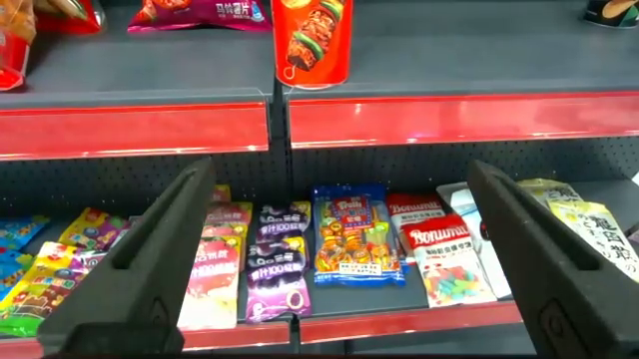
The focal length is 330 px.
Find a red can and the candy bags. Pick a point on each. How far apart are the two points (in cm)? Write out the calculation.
Red can: pixel (313, 41), depth ≈ 24.7 cm
Candy bags: pixel (354, 239), depth ≈ 62.3 cm
Difference across the image ≈ 22.2 cm
Depth difference = 62.3 − 24.7 = 37.6 cm
Total distance = √(difference across the image² + depth difference²) = √(22.2² + 37.6²) = 43.7 cm
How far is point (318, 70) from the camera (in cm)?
26.0
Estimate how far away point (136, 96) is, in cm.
25.6
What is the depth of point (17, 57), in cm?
28.9
